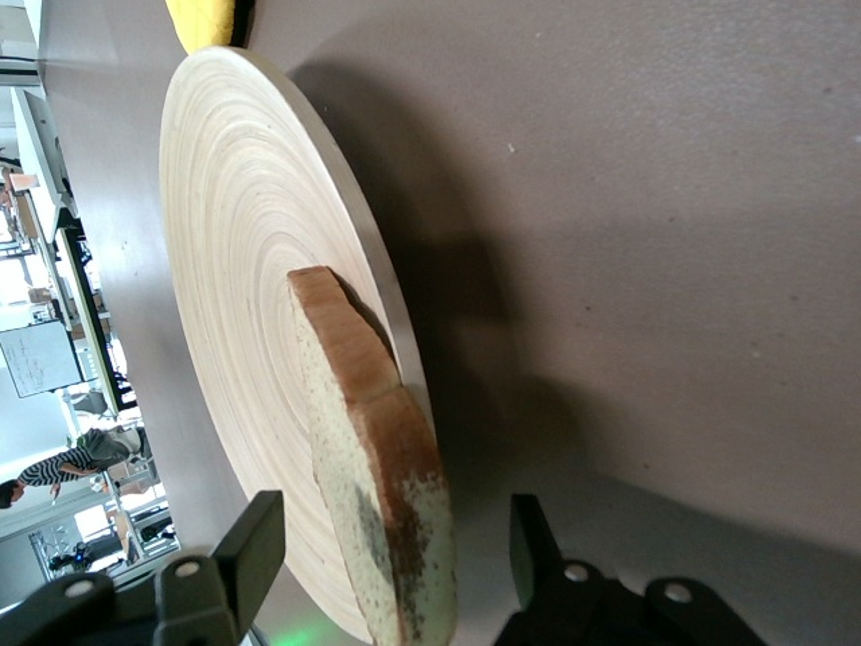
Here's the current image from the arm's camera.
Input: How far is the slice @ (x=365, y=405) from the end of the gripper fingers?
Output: ~4.7 centimeters
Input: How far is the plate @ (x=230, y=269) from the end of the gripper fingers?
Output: ~22.9 centimeters
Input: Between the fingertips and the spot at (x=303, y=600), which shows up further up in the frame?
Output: the fingertips
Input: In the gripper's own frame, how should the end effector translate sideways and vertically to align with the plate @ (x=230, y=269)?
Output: 11.8 centimeters left / 7.5 centimeters up
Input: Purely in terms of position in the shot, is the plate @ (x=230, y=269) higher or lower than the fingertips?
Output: higher
